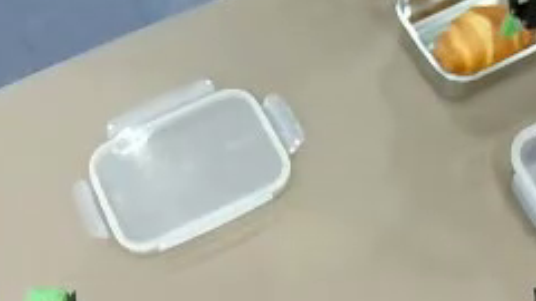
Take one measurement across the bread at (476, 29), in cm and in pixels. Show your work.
True span ≈ 6.0 cm
Edges: (467, 11), (494, 62)
Span in the image = √((494 - 467)² + (62 - 11)²) = 58 px
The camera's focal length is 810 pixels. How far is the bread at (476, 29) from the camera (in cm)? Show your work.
Distance from the camera = focal length · true span / span in the image = 810 · 6.0 / 58 = 83.8 cm
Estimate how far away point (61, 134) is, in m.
0.825
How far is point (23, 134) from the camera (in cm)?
82.6
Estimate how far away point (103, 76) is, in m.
0.860
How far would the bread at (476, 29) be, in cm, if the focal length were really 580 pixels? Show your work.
Distance from the camera = focal length · true span / span in the image = 580 · 6.0 / 58 = 60.0 cm
